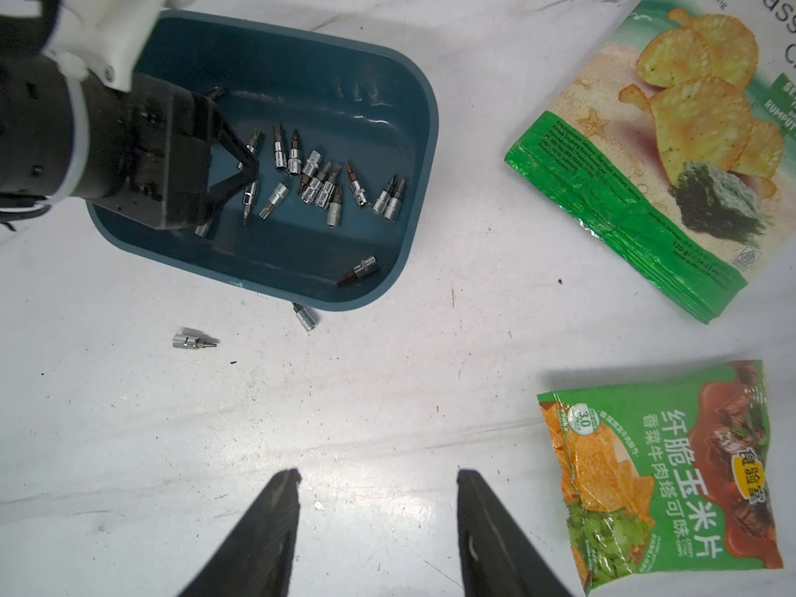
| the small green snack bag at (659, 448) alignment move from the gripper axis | 7.7 inches right, 4.1 inches down |
